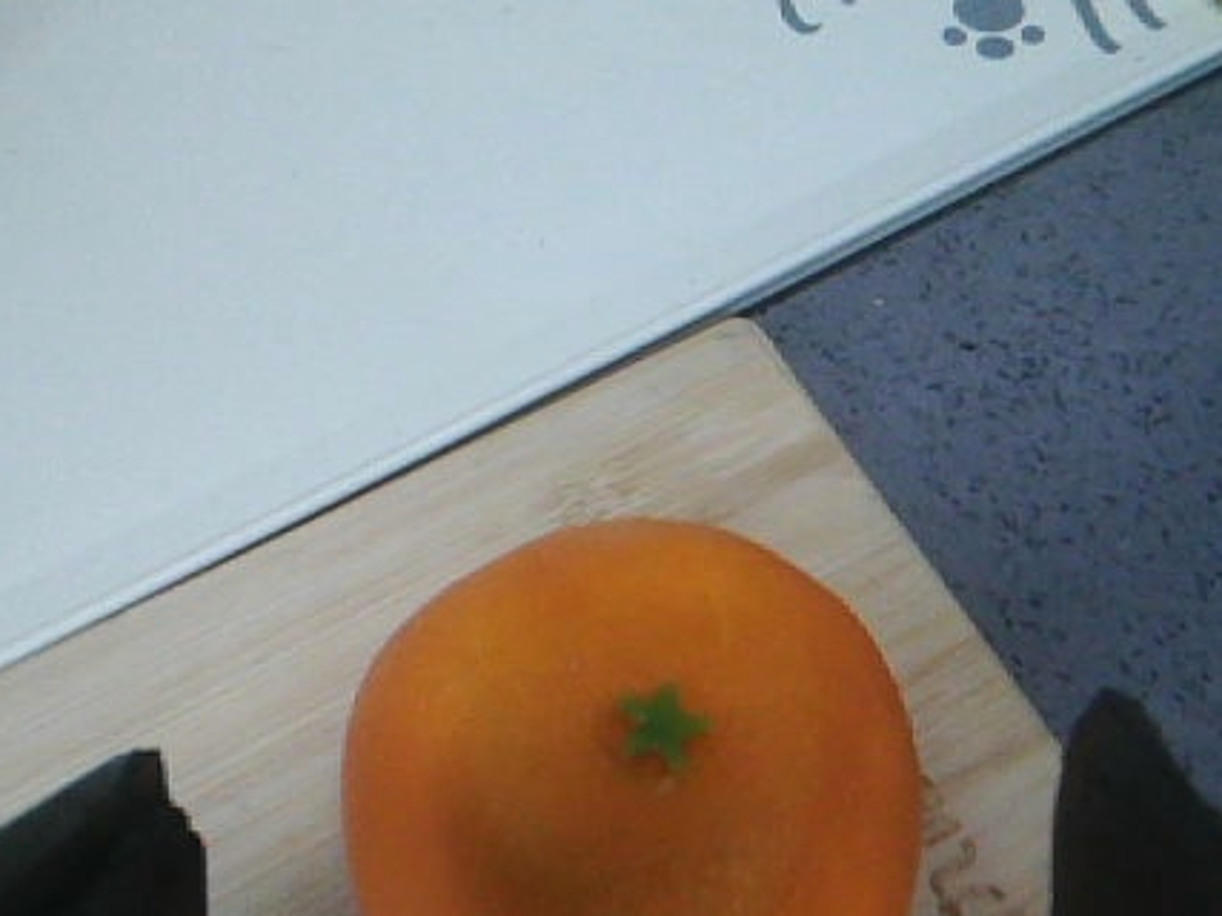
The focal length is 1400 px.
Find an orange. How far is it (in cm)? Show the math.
Pixel: (631, 777)
Edge pixels: (344, 818), (917, 818)
Apparent span = 917 − 344 = 573 px
True span ≈ 6.9 cm
Depth = focal length × true span / apparent span = 1400 × 6.9 / 573 = 16.9 cm
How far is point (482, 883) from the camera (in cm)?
15.6
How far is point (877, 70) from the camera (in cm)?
29.1
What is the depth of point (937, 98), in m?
0.288
